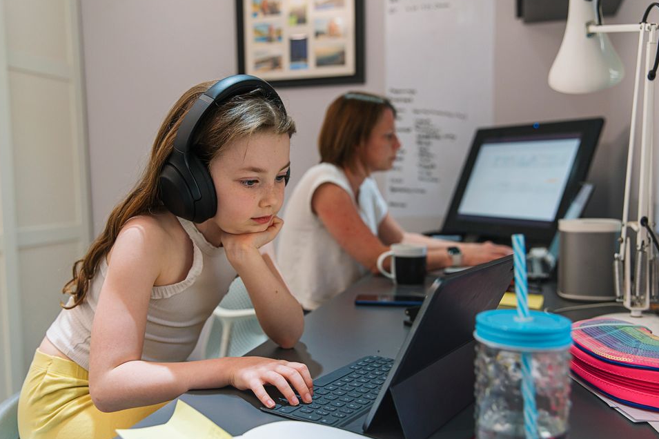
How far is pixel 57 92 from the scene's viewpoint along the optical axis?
2.55 meters

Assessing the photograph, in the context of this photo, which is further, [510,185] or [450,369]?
[510,185]

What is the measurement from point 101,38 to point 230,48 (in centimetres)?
63

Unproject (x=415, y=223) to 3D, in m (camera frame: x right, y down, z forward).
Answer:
(0.34, 0.02, 2.34)

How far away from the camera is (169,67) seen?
254 centimetres

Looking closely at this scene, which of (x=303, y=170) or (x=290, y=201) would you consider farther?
(x=303, y=170)

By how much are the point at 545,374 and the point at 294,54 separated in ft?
7.07

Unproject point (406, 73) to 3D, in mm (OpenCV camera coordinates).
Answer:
(297, -567, 2290)

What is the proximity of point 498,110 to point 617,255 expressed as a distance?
1.21 meters

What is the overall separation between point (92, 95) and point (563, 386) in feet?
8.72

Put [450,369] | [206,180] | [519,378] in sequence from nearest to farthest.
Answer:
[519,378] < [450,369] < [206,180]

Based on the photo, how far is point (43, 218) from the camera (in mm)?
2481

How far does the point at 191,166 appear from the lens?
0.87m

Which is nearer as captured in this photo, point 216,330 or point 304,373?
point 304,373

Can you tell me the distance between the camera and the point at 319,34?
2.34 m

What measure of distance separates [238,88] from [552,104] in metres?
1.59

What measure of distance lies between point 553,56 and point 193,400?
192 cm

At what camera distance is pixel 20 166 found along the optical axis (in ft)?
7.79

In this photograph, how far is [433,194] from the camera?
231cm

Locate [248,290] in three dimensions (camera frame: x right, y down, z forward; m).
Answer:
(-0.14, 0.13, 1.03)

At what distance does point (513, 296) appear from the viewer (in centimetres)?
129

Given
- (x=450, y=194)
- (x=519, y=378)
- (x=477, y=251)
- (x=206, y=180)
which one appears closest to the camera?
(x=519, y=378)

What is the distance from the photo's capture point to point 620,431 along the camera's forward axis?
0.61 m
